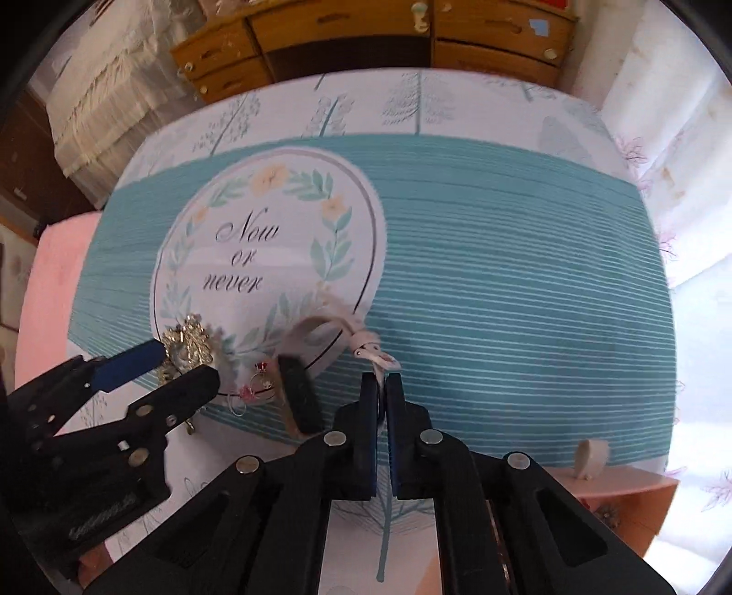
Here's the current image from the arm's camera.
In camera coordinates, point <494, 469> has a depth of 7 cm.
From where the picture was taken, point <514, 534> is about 5 cm away.
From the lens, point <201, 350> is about 15 cm away.
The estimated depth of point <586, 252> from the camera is 15 cm.
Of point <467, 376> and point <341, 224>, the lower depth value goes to point <467, 376>.
